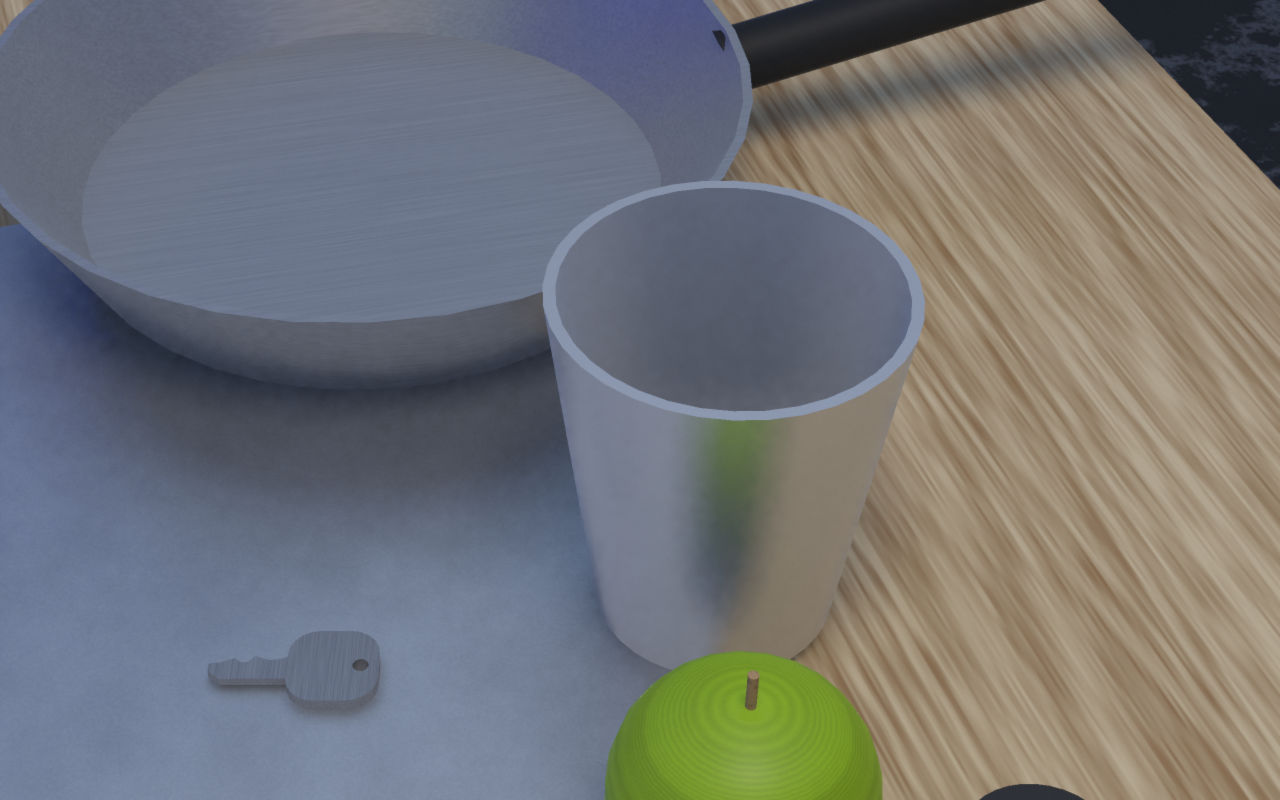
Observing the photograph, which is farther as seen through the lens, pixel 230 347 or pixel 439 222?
pixel 439 222

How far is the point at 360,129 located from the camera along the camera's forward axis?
2.330 feet

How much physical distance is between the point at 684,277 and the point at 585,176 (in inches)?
6.37

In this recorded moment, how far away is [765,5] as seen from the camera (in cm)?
79.0

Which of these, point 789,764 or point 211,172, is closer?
point 789,764

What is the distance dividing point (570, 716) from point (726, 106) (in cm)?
22.4

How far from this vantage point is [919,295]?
0.50m

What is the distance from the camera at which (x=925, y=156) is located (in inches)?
28.29

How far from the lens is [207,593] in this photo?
21.89 inches

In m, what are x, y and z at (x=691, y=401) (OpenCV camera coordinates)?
(0.014, 0.000, 0.561)

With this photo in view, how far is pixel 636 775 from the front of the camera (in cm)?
45.8

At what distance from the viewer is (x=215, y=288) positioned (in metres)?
0.65

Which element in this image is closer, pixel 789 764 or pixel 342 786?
pixel 789 764

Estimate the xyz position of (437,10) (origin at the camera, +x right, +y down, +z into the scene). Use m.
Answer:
(-0.072, -0.138, 0.754)

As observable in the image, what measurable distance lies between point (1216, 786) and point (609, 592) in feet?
0.51

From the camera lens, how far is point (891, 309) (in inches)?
20.10

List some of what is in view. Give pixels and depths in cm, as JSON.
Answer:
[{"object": "cup", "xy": [726, 336], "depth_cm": 55.1}]

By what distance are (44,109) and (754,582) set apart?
1.008 feet
